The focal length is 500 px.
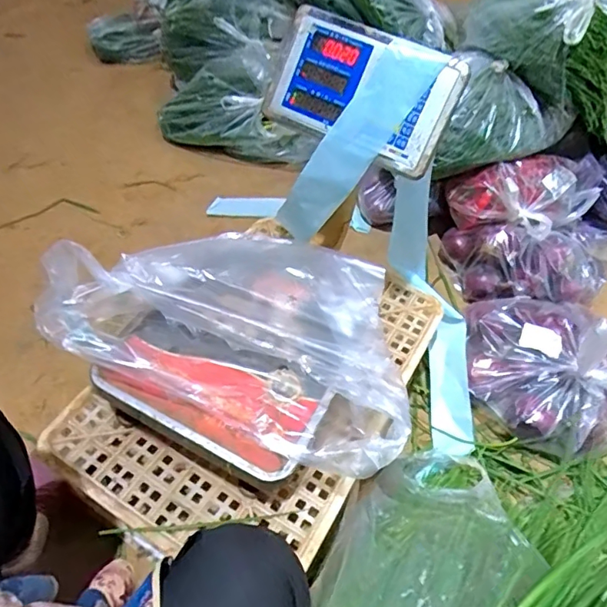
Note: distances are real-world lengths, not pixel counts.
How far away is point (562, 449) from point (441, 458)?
0.237 m

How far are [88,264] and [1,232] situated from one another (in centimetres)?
70.6

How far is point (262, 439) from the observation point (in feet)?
1.973

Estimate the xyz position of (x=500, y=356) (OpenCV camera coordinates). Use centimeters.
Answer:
(36.2, 9.7, 91.9)

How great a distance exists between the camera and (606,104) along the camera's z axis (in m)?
0.879

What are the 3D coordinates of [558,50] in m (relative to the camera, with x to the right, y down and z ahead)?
(0.486, -0.481, 0.951)

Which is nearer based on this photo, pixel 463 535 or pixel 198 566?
pixel 198 566

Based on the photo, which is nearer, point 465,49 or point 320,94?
point 320,94

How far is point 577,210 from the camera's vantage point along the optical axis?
1.142 meters

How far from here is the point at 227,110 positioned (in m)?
1.252

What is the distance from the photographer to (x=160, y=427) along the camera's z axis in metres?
0.624

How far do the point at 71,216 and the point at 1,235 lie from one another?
0.154 metres

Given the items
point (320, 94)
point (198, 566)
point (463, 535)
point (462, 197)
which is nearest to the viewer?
point (198, 566)

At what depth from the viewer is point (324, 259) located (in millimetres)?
685

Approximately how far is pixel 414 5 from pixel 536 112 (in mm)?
380

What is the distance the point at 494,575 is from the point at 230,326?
0.413 meters

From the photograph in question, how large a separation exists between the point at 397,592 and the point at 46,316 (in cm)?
49.5

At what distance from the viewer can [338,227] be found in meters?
0.821

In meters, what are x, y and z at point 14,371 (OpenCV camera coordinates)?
(-0.551, 0.130, 0.953)

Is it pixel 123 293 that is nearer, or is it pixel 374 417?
pixel 123 293

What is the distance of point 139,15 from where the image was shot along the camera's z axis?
1.560 metres

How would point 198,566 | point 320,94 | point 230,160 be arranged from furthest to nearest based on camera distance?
point 230,160
point 320,94
point 198,566

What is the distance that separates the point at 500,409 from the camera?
0.900 metres
